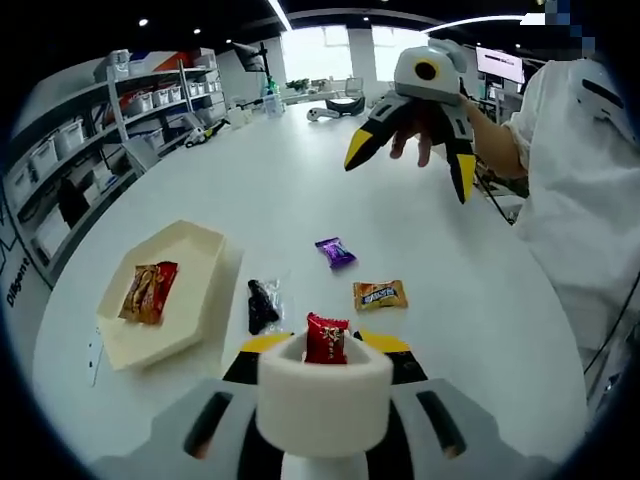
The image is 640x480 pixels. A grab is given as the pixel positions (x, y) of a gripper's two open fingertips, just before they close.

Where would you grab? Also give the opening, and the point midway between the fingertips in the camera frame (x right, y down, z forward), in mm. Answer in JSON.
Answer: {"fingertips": [[313, 239], [351, 274]], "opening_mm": 64, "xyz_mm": [7, 16, 212]}

